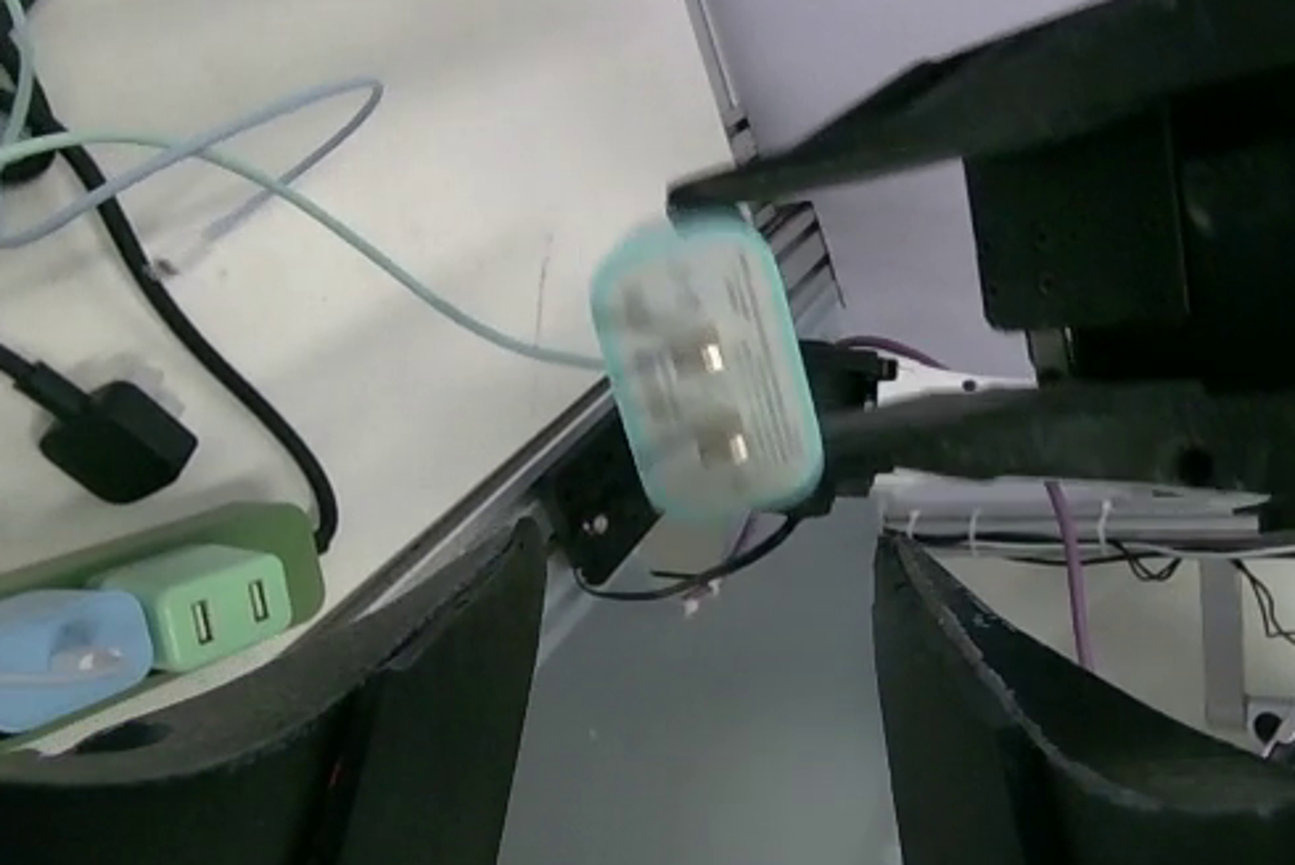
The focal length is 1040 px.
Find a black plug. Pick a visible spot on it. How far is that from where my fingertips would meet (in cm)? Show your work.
Where the fingertips would meet: pixel (705, 553), depth: about 14.9 cm
Black plug: pixel (112, 437), depth: about 32.5 cm
Forward = object depth - fingertip depth = 32.5 - 14.9 = 17.6 cm
Right of the fingertips: about -19.5 cm
Down from the fingertips: about -1.5 cm
Distance = sqrt(forward^2 + right^2 + down^2) = sqrt(17.6^2 + (-19.5)^2 + (-1.5)^2) = 26.3 cm
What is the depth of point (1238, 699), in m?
0.736
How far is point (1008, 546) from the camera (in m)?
0.813
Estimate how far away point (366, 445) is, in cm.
44.4
